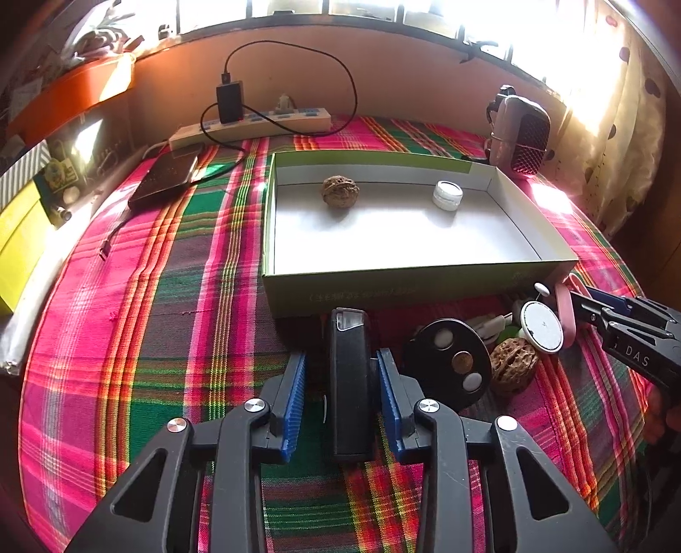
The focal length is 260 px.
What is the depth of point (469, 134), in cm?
46.1
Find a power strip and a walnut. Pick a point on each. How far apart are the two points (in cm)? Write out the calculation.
Power strip: at (313, 120), depth ≈ 32.8 cm
Walnut: at (339, 191), depth ≈ 19.1 cm
Gap in the image plane ≈ 17.9 cm
Depth gap = 32.8 - 19.1 = 13.7 cm
Straight-line distance = √(gap in the image plane² + depth gap²) = √(17.9² + 13.7²) = 22.5 cm
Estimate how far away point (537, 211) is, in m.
0.190
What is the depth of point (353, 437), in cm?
8.6
